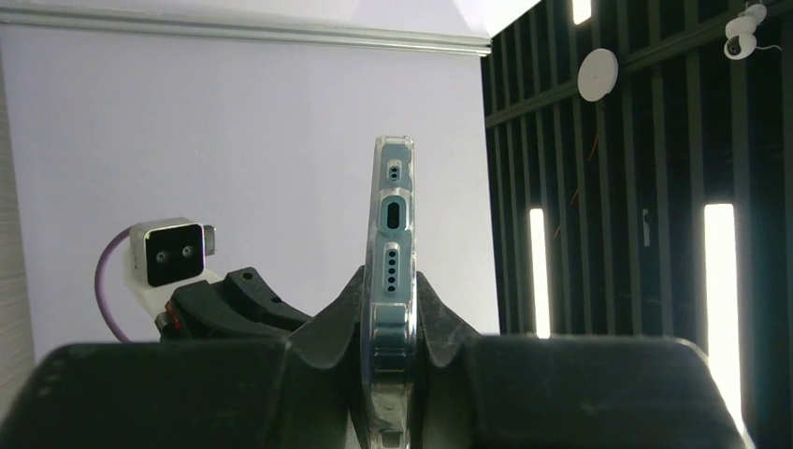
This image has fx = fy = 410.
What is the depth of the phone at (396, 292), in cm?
9.6
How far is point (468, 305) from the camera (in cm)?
98.2
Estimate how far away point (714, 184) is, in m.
1.572
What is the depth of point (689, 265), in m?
1.726
